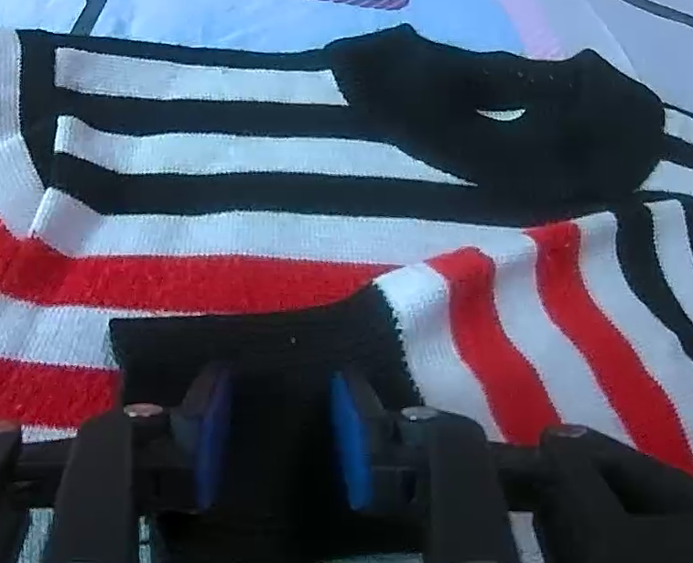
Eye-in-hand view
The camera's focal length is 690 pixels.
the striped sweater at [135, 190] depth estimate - 19.5 cm
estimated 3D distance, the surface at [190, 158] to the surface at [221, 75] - 4.8 cm
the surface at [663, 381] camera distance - 17.7 cm
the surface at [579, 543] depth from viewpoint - 7.2 cm
